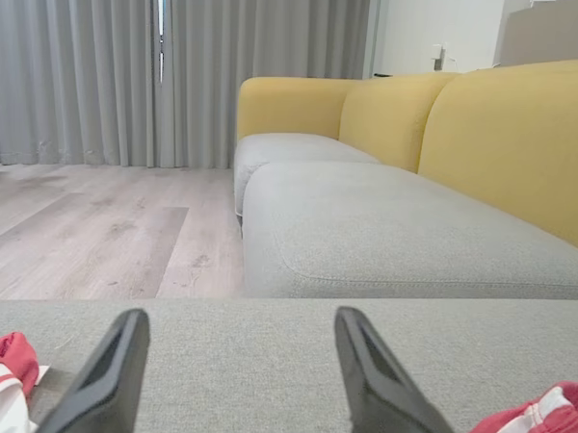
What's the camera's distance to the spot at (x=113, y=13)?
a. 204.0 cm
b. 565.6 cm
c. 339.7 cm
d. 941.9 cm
c.
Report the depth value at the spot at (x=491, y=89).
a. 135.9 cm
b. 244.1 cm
a.
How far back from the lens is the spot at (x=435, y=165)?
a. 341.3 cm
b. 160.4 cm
b.
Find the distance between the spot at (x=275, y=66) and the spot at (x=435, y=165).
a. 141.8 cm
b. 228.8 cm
b.
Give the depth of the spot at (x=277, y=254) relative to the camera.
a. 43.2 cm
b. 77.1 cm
b.
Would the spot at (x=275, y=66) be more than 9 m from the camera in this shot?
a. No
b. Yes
a.
